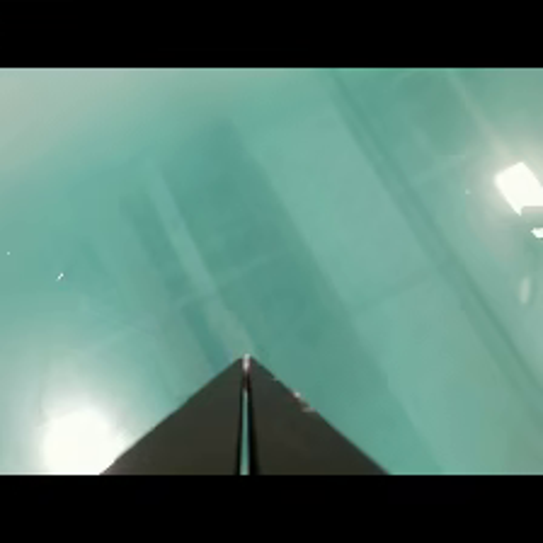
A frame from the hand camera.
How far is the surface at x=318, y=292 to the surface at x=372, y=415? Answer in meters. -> 0.103 metres.
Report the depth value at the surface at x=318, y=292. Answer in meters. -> 0.461 metres.
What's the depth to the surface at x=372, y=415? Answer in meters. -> 0.438 metres.
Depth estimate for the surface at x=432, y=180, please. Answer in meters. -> 0.487 metres.
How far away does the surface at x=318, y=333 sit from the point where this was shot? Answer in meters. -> 0.453 metres.
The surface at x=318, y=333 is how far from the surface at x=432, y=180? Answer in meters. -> 0.163 metres.
